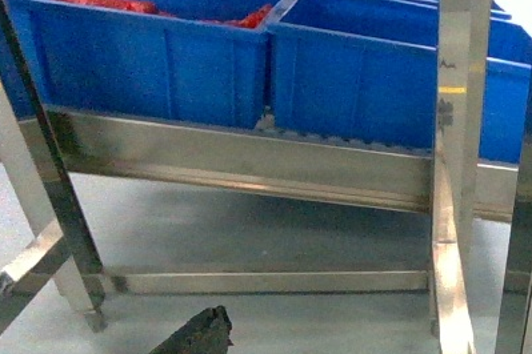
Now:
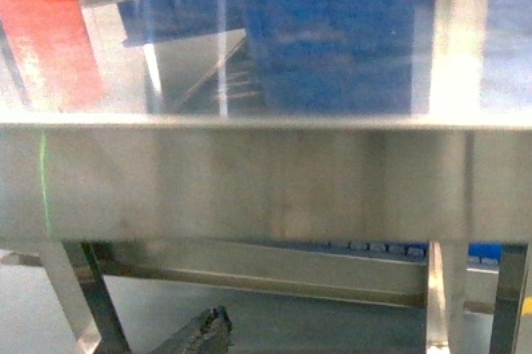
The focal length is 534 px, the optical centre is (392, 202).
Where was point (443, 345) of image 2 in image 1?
[452, 240]
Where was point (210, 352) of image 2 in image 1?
on the gripper
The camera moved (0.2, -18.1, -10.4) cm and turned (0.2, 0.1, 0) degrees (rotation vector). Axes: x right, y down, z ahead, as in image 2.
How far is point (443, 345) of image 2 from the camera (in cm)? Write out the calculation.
Same point in image 1: (452, 240)
Lens distortion: small
With the camera's turn undone = (452, 240) rotated by (-0.2, -0.1, 0) degrees = (451, 242)
Shift in y = 242 - 345 = -103 px
Pixels from centre = 242 - 202 = 40 px
Depth = (focal length * move down - pixels from centre * move ahead) / shift = (534 * (-18.1) - 40 * (-10.4)) / (-103) = (-9665.4 - (-416)) / (-103) = -9249.4 / (-103) = 89.8 cm
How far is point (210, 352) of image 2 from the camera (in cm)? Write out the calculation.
Same point in image 1: it moves with the camera, so can't triangulate
Estimated depth ~ 9.4 cm
